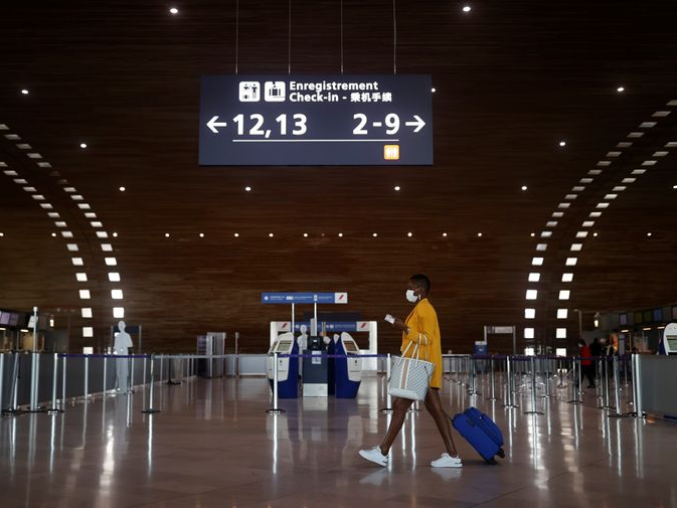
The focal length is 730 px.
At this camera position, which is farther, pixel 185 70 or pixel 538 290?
pixel 538 290

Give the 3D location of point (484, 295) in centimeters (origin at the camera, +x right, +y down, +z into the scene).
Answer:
(665, 188, 3368)

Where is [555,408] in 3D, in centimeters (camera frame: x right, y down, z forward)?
(382, 273, 1302)

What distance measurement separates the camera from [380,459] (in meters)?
6.11

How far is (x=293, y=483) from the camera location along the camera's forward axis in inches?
210

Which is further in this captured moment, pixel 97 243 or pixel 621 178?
pixel 97 243

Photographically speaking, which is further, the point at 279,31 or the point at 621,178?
the point at 621,178

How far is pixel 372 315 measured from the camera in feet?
113

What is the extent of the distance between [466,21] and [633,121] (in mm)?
7429

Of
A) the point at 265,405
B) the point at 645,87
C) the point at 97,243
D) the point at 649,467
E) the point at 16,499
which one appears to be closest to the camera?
the point at 16,499

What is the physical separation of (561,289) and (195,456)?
29827mm

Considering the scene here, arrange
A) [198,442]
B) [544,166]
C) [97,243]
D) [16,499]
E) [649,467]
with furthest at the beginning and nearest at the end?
[97,243], [544,166], [198,442], [649,467], [16,499]

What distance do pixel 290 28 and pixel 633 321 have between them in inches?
912

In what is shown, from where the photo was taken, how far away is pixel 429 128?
896cm

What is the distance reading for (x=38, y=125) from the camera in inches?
742

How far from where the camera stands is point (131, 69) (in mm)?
15355

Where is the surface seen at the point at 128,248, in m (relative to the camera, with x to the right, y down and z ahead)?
(-8.82, -0.21, 30.58)

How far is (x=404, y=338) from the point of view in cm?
637

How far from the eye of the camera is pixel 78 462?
6262 mm

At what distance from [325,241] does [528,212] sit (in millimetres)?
8234

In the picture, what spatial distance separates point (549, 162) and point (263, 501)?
19347 mm

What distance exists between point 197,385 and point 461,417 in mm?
16416

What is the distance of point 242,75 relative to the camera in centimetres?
903
